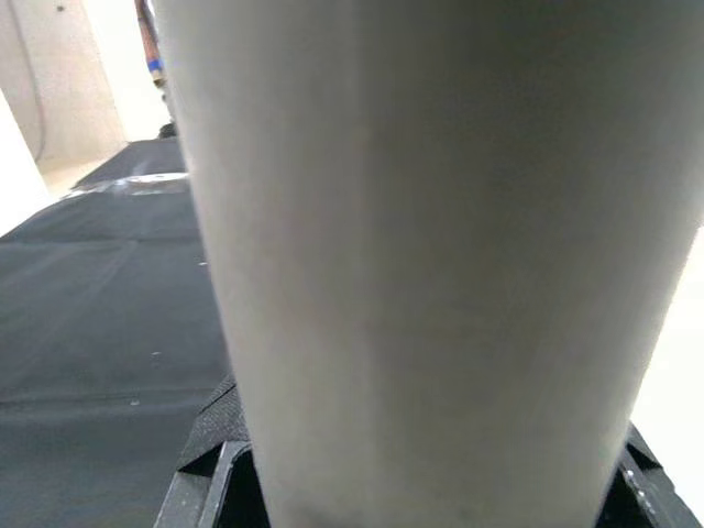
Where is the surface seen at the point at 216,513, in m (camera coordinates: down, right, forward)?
(0.034, -0.018, 0.058)

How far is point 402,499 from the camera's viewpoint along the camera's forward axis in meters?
0.06

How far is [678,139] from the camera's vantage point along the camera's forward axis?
0.128 ft

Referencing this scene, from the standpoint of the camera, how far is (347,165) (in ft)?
0.13

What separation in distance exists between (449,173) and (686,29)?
22mm

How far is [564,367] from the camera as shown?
4.7cm

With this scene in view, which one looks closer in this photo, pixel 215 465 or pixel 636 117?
pixel 636 117

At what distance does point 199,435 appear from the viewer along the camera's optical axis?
0.217 ft

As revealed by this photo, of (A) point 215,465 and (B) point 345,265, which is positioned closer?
(B) point 345,265

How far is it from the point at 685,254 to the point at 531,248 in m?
0.02

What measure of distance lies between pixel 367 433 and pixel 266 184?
3.1 centimetres

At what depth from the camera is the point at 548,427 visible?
0.165ft

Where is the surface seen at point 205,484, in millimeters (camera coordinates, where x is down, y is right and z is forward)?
(31, -20, 61)

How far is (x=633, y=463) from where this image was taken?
0.205ft

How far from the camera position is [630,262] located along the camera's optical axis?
4.3 cm

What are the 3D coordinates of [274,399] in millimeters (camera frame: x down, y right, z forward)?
(17, -9, 54)

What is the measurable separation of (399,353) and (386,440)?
12 mm

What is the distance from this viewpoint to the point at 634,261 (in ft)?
0.14

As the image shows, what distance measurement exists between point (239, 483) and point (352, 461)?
19 millimetres
